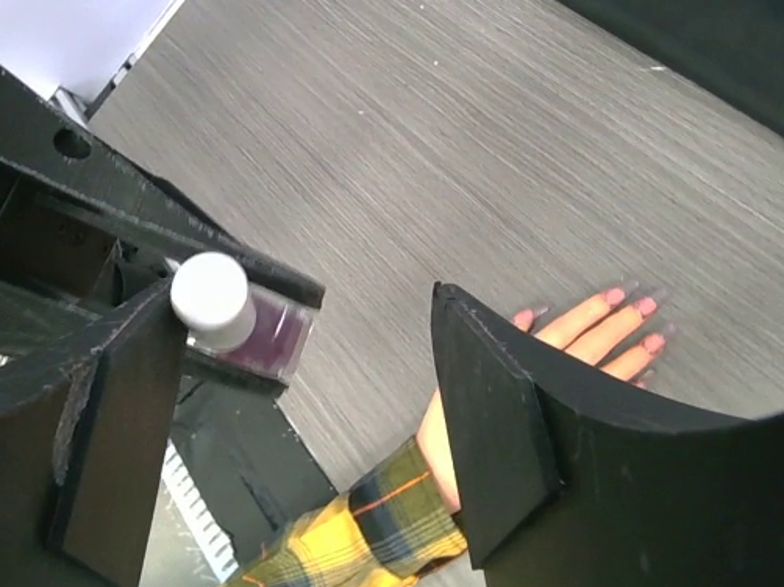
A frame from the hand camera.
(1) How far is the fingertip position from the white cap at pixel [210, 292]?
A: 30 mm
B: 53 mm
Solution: A
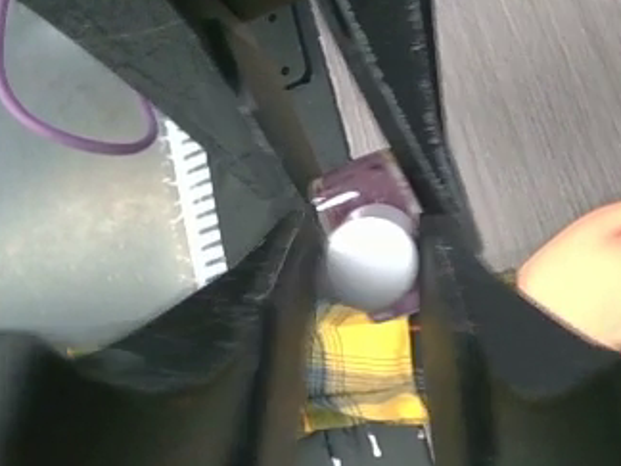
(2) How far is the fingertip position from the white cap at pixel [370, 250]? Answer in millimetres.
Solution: 25 mm.
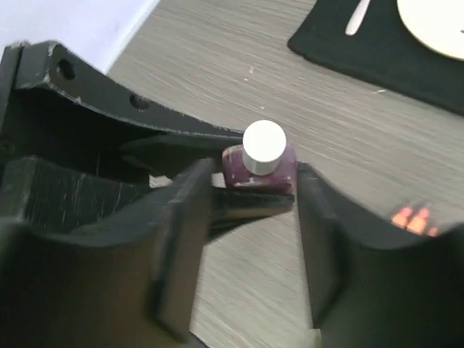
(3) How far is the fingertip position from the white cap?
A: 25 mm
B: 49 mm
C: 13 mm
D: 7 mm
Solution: A
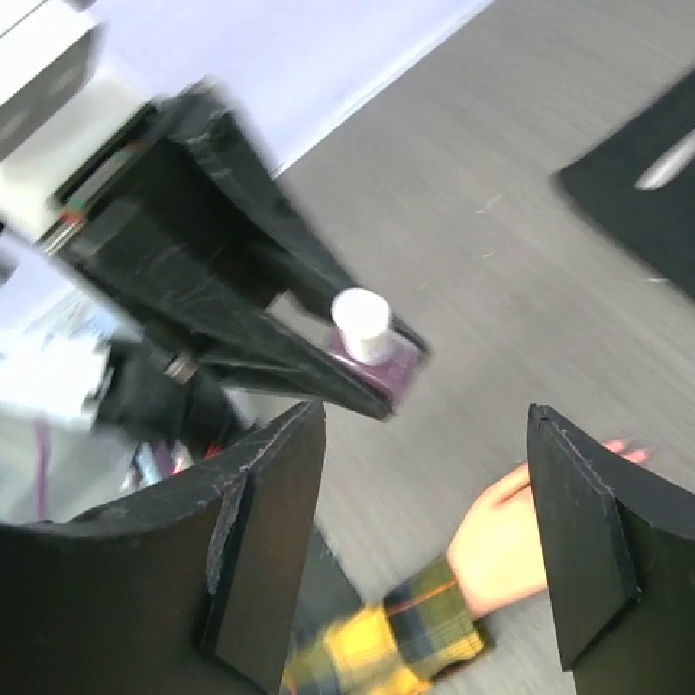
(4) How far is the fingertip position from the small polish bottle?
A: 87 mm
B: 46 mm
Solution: B
